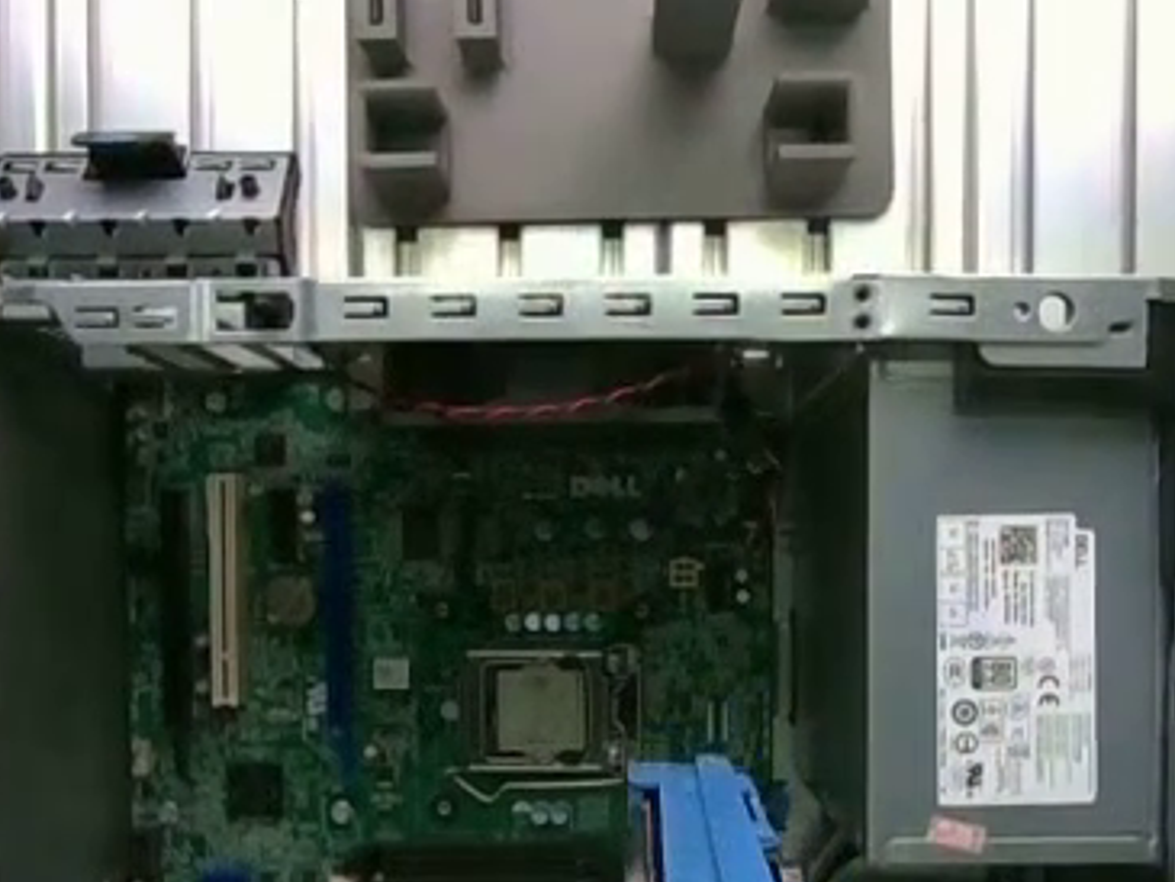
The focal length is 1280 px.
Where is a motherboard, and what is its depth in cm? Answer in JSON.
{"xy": [416, 632], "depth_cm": 48.1}
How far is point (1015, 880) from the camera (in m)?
0.49
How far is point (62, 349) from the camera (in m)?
0.41
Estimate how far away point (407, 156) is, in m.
0.45
